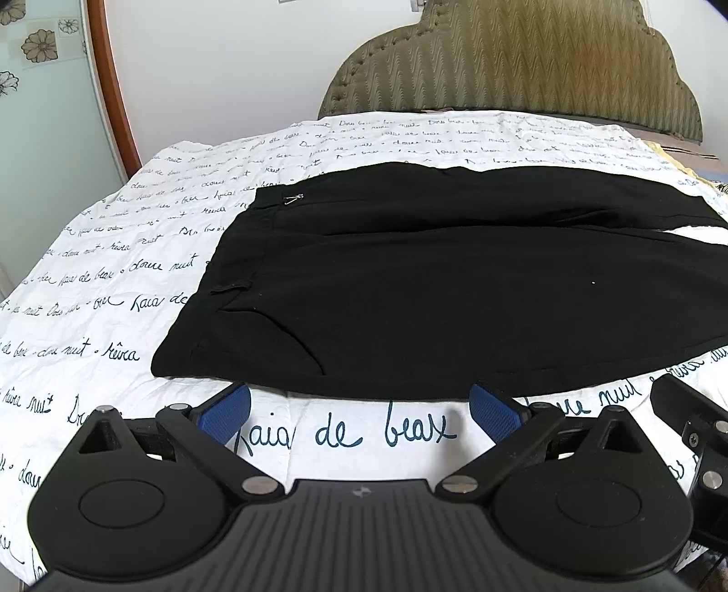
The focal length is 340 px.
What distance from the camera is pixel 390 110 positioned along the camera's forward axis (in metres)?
1.02

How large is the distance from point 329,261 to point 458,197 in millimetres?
167

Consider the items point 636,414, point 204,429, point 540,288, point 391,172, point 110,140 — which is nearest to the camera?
point 204,429

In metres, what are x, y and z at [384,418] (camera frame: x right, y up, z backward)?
(0.013, -0.061, -0.175)

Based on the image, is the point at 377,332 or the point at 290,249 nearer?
the point at 377,332

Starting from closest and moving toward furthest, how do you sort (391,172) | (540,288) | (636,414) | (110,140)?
1. (636,414)
2. (540,288)
3. (391,172)
4. (110,140)

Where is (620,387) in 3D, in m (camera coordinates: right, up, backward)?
(0.169, -0.054, -0.170)

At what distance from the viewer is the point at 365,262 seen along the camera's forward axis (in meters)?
0.29

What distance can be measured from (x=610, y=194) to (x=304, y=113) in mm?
1000

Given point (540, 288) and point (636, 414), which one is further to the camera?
point (540, 288)

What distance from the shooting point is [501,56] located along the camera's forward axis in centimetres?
89.1

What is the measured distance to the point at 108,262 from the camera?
34.1 centimetres

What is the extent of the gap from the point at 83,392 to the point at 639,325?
0.43m

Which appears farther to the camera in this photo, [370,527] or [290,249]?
[290,249]

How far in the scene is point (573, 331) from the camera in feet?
0.69

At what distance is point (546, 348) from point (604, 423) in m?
0.13

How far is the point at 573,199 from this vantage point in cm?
32.7

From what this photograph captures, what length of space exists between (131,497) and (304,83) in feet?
3.96

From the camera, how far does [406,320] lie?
233 mm

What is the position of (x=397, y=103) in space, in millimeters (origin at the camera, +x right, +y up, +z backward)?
(124, 675, -1004)

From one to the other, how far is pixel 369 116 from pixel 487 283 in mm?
630

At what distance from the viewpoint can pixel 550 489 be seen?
5.3 centimetres

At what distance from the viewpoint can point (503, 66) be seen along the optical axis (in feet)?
3.01
